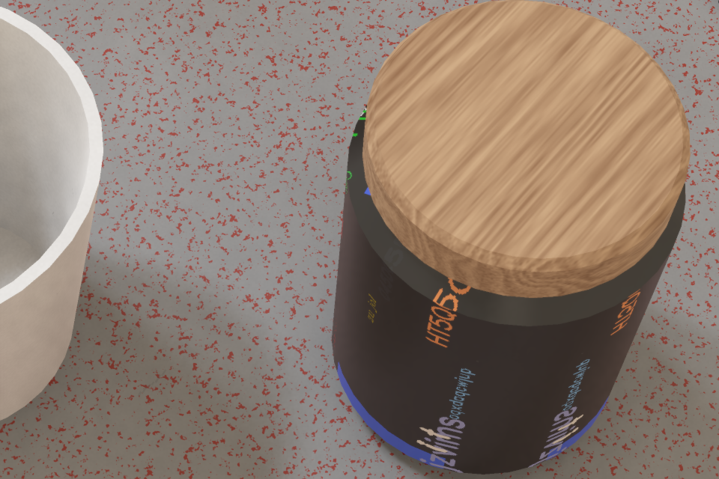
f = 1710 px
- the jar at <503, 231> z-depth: 0.346 m
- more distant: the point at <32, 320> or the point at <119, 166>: The point at <119, 166>
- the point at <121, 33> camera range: 0.498 m
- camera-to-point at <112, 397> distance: 0.440 m
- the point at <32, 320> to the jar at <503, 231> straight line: 0.112 m
